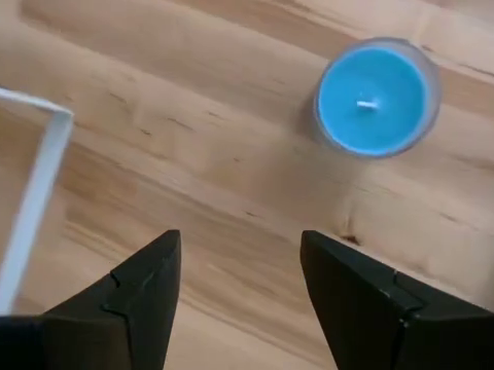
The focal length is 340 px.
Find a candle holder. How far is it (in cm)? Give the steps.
Position in the image: (379, 91)
Edge pixels: (337, 58), (419, 139)
Size in pixels = √((419 − 337)² + (139 − 58)²) = 115 px
True size ≈ 5.1 cm
Depth = focal length × true size ÷ size in pixels = 340 × 5.1 ÷ 115 = 15.1 cm
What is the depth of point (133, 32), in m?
0.199
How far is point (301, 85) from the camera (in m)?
0.187
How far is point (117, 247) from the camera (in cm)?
21.3
